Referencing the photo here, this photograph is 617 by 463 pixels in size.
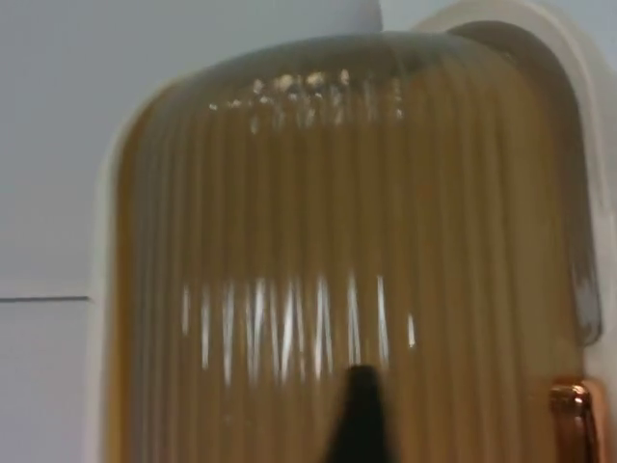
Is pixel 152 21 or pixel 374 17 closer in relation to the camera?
pixel 152 21

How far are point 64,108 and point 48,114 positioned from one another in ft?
0.037

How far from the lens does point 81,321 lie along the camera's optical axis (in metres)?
0.458

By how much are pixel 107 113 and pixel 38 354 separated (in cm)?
18.7

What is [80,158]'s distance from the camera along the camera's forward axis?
43.7 cm

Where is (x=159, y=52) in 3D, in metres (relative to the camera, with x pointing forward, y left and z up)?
(0.456, 0.117, 0.145)

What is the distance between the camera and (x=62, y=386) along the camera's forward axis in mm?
458

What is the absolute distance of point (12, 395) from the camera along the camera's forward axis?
439 mm

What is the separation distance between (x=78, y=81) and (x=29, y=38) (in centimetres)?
4.1

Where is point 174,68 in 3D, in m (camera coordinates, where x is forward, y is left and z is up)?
(0.464, 0.108, 0.135)

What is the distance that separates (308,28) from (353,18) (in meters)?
0.050

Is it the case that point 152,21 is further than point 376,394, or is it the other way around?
point 152,21

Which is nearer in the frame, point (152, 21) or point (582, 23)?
point (582, 23)

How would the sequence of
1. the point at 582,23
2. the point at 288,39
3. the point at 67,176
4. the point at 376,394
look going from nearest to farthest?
the point at 376,394, the point at 582,23, the point at 67,176, the point at 288,39

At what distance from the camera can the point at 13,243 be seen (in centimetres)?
42.2

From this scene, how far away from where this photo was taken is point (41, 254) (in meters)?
0.433

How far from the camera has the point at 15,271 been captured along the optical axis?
426 millimetres

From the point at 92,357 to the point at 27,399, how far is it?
0.174 ft

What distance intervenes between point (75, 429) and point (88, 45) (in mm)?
292

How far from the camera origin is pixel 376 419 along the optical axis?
93mm

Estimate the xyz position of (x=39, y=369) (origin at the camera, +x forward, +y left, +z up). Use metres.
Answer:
(0.446, 0.204, -0.096)

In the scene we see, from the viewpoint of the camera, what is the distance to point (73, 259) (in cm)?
44.7

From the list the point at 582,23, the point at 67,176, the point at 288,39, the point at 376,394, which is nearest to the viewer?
the point at 376,394
